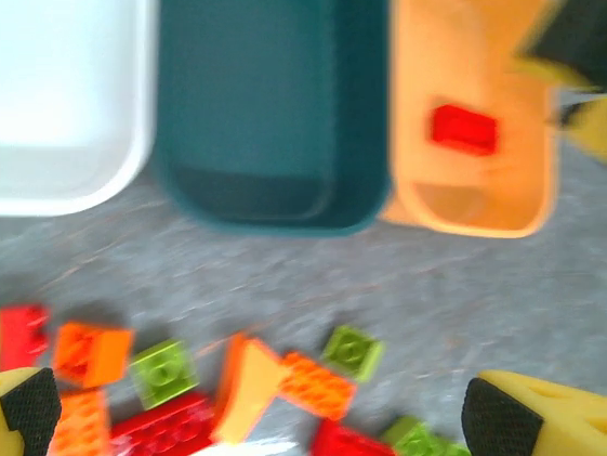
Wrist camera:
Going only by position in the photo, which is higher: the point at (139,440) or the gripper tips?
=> The gripper tips
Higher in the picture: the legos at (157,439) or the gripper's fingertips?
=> The gripper's fingertips
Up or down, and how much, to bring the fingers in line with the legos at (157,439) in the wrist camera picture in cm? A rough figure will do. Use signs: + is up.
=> -17
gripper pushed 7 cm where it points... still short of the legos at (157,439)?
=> Yes
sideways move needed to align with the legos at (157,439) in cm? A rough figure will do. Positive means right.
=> -7
